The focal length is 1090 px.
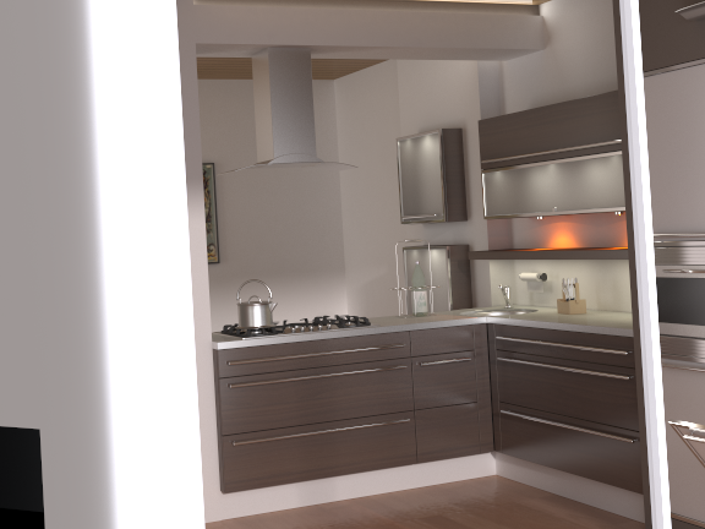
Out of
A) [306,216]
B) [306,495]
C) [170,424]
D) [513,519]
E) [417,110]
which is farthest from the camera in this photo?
[306,216]

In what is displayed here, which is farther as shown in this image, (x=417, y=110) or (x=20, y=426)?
(x=417, y=110)

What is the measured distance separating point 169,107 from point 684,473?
354 cm

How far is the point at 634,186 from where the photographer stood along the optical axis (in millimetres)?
2410

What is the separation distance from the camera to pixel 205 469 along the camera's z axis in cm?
551

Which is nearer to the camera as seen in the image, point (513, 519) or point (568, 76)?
point (513, 519)

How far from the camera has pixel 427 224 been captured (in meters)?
7.49

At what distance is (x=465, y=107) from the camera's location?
6.95 meters

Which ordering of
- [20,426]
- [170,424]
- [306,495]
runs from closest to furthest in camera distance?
[20,426]
[170,424]
[306,495]

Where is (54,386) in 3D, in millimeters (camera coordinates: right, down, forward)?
(-496, 203, 1800)

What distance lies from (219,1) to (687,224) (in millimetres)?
2587

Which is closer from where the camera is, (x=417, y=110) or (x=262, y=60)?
(x=262, y=60)

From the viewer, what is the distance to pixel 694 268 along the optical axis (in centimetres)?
460

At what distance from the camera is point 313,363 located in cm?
568

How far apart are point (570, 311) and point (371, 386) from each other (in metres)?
1.17

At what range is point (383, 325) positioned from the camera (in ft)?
19.5

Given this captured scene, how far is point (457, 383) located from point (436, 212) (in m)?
1.41

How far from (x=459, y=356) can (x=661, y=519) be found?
3665 mm

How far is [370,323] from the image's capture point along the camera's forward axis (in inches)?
233

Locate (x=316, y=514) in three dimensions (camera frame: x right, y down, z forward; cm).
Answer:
(-19, 127, 557)

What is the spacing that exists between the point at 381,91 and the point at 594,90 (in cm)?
256

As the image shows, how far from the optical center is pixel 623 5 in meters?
2.40

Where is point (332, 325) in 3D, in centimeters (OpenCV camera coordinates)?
(-11, 32, 582)
